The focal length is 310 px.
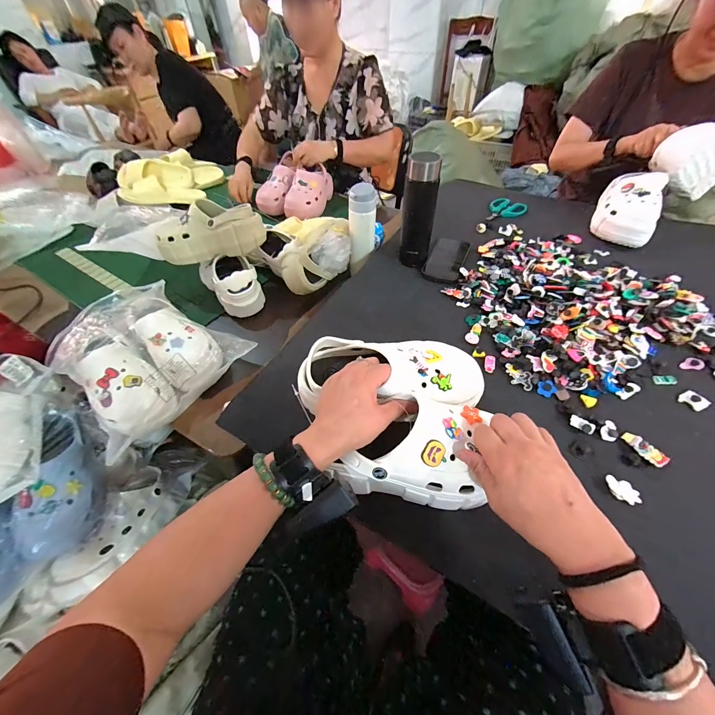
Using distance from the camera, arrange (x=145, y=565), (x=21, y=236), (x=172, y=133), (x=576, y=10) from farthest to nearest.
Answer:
1. (x=576, y=10)
2. (x=172, y=133)
3. (x=21, y=236)
4. (x=145, y=565)

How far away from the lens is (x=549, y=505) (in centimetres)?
25.8

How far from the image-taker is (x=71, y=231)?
949 millimetres

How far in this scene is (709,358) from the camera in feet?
1.61

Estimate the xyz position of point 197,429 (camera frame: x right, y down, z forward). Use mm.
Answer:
(-296, 133, 568)

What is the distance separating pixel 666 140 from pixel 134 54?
6.339ft

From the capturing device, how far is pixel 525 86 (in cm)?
192.8

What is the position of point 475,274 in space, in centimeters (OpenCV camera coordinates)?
(24.8, -17.3, 64.3)

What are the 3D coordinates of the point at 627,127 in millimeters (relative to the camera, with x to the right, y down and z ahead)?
(739, -630, 839)

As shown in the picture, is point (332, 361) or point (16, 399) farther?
point (16, 399)

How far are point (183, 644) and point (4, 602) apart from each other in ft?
0.95

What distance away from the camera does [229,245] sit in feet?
2.37

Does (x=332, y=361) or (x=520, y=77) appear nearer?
(x=332, y=361)

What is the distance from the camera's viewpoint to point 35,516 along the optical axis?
493 millimetres

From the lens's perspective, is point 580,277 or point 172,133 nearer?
point 580,277

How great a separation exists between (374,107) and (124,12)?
1153 millimetres

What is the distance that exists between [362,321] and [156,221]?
608 millimetres

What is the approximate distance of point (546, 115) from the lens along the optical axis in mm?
1922

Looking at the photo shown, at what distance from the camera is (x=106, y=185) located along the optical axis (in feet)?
3.55

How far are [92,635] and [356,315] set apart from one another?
496 mm

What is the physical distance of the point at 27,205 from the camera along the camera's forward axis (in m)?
0.94

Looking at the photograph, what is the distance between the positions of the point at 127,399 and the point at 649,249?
109.7 cm

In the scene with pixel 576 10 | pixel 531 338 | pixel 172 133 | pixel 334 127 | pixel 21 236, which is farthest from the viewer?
pixel 576 10
